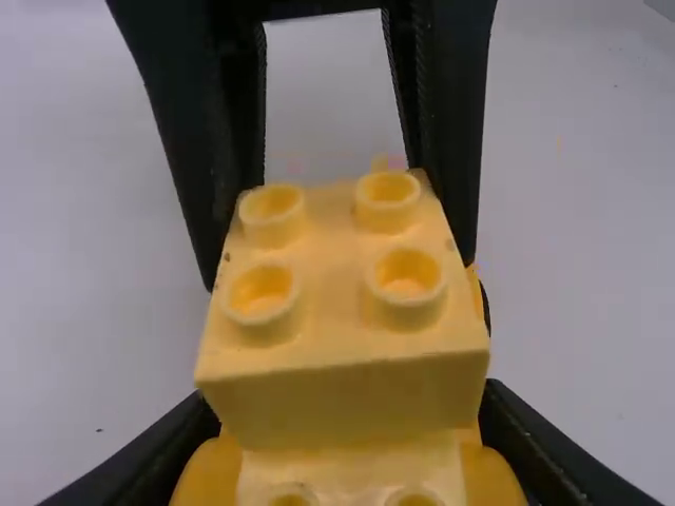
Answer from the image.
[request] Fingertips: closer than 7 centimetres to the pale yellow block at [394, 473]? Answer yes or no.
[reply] yes
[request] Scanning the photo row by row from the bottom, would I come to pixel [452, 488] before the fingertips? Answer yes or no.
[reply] yes
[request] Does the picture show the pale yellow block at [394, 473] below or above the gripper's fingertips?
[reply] below
